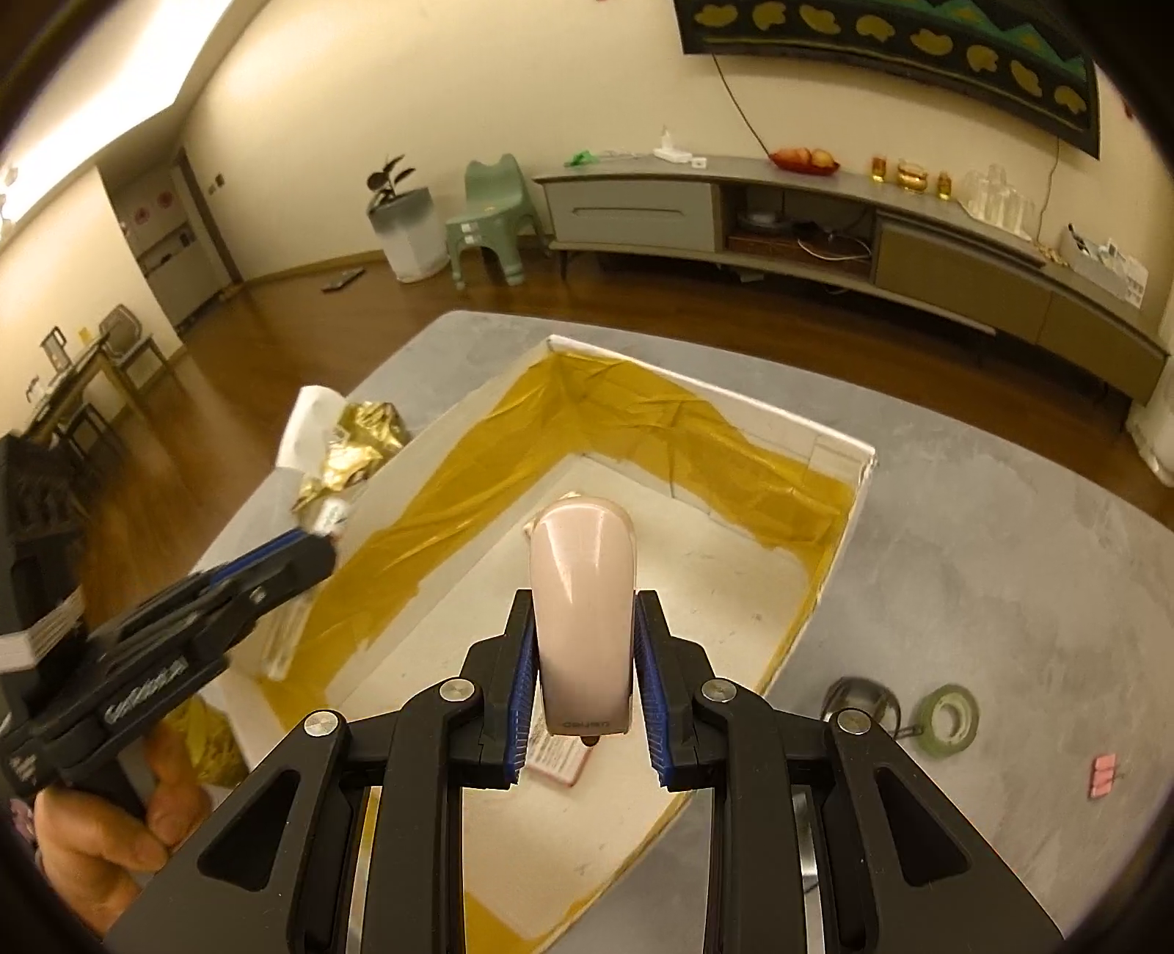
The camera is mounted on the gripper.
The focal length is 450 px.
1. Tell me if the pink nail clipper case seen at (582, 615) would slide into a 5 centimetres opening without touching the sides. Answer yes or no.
Yes
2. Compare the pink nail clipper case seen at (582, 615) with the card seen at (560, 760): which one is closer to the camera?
pink nail clipper case
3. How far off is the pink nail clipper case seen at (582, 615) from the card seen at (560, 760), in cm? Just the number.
17.8
